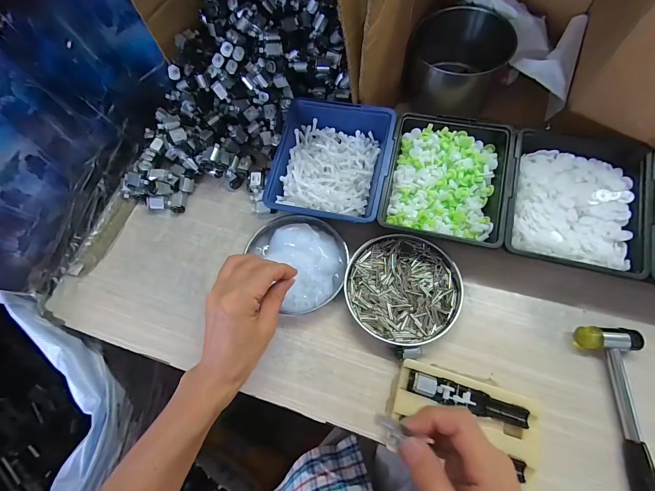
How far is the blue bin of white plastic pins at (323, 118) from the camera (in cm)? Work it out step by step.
Endpoints: (276, 150), (388, 168)
True size ≈ 15.2 cm
Apparent size = √((388 − 276)² + (168 − 150)²) = 113 px
Focal length ≈ 310 px
Depth = focal length × true size / apparent size = 310 × 15.2 / 113 = 41.7 cm
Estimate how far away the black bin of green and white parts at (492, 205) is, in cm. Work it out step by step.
Endpoints: (389, 169), (510, 188)
True size ≈ 15.4 cm
Apparent size = √((510 − 389)² + (188 − 169)²) = 122 px
Depth = focal length × true size / apparent size = 310 × 15.4 / 122 = 39.1 cm
